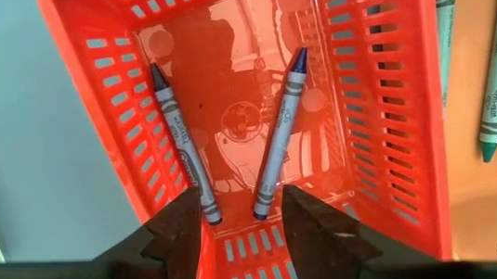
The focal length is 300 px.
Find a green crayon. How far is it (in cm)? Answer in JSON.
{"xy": [445, 20], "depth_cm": 13.9}
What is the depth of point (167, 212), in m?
0.083
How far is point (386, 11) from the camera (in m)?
0.105
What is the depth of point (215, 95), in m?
0.151
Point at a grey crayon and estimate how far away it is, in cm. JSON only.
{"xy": [163, 94], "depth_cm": 14.4}
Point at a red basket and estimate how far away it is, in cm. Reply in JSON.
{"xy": [222, 34], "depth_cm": 14.3}
